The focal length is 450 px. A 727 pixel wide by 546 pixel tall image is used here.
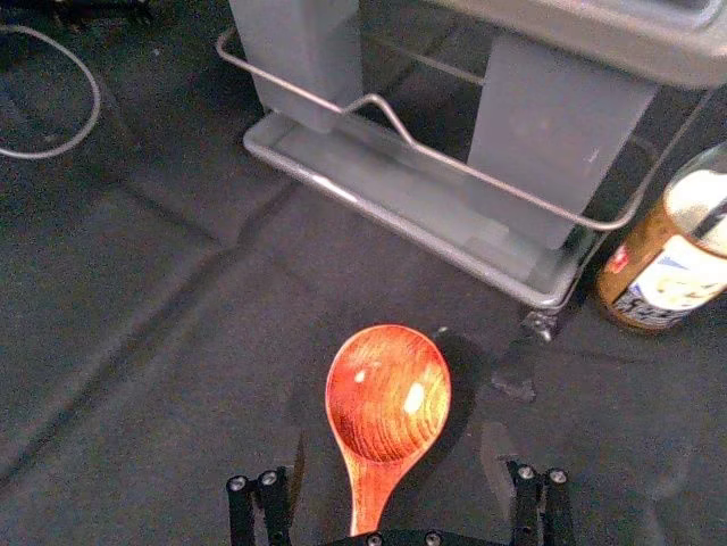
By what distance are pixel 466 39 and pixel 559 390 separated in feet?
0.997

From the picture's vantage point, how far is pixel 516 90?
17.5 cm

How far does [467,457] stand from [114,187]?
0.973 ft

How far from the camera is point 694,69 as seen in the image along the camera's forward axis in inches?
4.92

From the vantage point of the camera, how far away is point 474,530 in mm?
209

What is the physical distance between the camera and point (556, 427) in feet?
0.752

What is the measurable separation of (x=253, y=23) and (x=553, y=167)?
0.171 meters

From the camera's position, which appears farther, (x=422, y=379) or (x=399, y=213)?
(x=399, y=213)

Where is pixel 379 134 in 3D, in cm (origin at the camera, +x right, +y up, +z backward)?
(1.2, 9.8, -31.5)

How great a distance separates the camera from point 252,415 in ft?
0.795

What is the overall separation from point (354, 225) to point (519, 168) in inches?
4.71

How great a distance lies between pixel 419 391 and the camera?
0.714ft

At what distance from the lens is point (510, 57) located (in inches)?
6.53

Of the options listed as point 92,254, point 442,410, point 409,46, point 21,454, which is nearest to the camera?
point 442,410

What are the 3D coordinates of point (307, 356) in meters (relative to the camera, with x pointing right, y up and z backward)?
(-0.032, -0.047, -0.256)

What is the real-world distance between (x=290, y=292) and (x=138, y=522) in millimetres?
141

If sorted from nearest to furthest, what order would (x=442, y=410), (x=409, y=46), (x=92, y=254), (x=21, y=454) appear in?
(x=442, y=410), (x=21, y=454), (x=92, y=254), (x=409, y=46)

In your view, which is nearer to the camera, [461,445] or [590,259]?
[461,445]

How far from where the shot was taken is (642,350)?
0.803 feet

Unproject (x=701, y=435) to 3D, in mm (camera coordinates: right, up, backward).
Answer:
(171, -81, -224)

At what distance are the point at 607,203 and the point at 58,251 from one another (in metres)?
0.370

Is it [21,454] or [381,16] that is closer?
[21,454]

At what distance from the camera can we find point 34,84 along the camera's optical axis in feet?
1.243
